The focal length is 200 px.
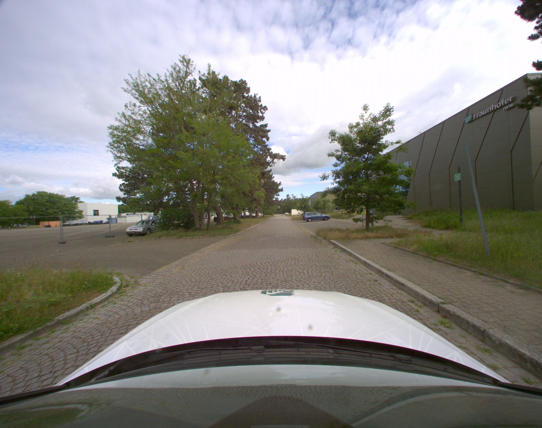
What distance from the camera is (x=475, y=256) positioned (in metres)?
4.73

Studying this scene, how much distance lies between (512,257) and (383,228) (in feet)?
25.1

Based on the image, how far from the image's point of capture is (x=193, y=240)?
14.1 meters

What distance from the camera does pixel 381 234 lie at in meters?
9.88

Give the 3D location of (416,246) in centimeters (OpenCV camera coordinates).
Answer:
(454, 106, 650)

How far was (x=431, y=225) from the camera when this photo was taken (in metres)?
13.5

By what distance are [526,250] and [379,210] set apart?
6793 mm

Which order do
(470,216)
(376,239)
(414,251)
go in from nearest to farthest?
(414,251) → (376,239) → (470,216)

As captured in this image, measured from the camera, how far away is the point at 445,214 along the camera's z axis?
50.8 ft

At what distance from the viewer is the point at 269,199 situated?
161ft

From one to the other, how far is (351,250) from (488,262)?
342 centimetres

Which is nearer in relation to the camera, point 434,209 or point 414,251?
point 414,251

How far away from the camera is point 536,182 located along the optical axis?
1393cm

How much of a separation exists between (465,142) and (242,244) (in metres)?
9.07

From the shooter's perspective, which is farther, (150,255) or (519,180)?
(519,180)

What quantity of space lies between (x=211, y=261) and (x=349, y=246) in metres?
5.25

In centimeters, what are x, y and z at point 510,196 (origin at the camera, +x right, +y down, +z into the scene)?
(1781, -123, 1534)

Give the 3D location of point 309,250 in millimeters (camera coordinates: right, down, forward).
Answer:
(1385, 1498, 8164)

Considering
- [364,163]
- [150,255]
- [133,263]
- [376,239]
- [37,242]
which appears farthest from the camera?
[37,242]

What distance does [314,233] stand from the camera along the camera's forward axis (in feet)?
47.7

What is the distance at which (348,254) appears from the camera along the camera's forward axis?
722 cm

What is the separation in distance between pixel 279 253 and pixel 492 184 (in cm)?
2011

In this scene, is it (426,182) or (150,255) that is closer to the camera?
(150,255)
